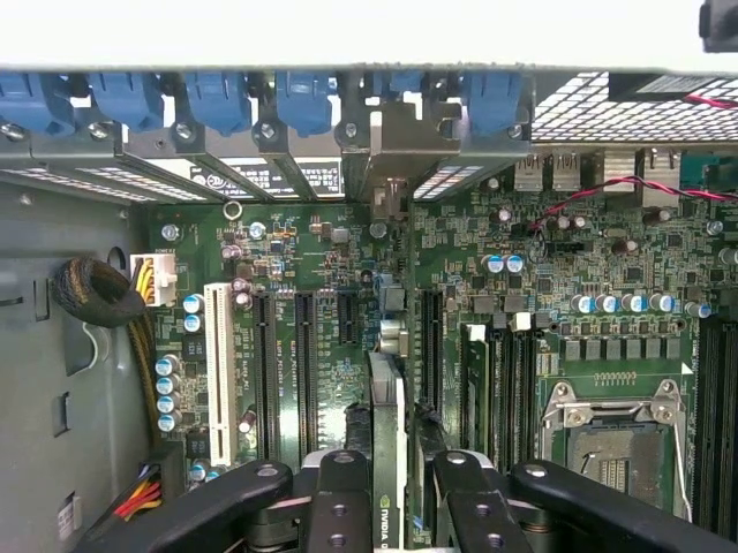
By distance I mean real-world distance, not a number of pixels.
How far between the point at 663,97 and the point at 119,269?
0.693 feet

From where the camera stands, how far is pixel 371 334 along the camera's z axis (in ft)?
0.735

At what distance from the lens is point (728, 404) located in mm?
233

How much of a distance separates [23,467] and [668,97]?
0.679 feet

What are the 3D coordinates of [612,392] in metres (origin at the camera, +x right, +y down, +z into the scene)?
(0.125, 0.057, 0.230)

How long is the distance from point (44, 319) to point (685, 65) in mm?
189

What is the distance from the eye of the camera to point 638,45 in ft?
0.236

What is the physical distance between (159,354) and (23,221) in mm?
93

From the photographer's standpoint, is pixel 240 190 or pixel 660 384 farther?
pixel 660 384

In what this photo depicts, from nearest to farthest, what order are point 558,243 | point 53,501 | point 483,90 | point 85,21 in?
point 85,21
point 483,90
point 53,501
point 558,243

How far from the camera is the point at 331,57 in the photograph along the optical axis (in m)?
0.071

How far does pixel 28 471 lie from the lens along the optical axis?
0.146 meters

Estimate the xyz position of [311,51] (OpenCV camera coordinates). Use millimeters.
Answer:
(-9, -36, 70)

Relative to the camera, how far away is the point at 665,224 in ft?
0.743

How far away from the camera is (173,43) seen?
70mm

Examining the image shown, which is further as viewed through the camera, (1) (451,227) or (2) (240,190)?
(1) (451,227)

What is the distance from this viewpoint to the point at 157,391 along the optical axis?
21.9 centimetres
